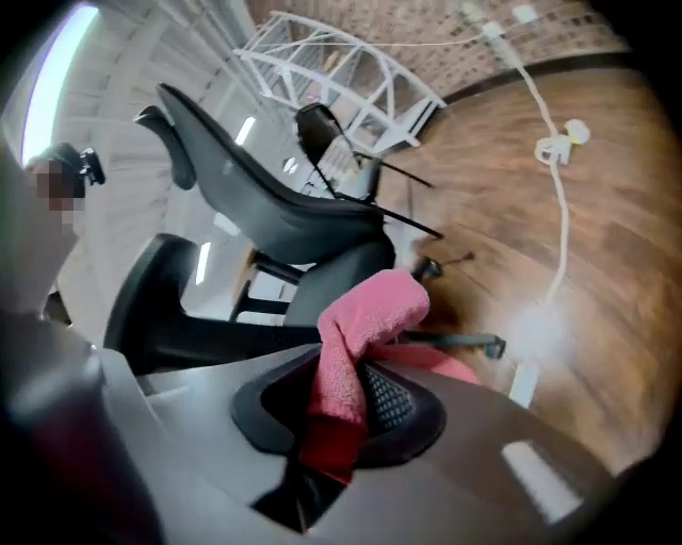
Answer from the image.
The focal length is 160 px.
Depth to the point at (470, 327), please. 40.9 cm
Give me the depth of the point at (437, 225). 70.7 cm
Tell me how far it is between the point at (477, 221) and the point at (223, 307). 555.4 cm
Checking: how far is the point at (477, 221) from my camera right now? 51.1 cm
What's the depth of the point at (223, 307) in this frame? 407.8 cm
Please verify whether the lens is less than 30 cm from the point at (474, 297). no
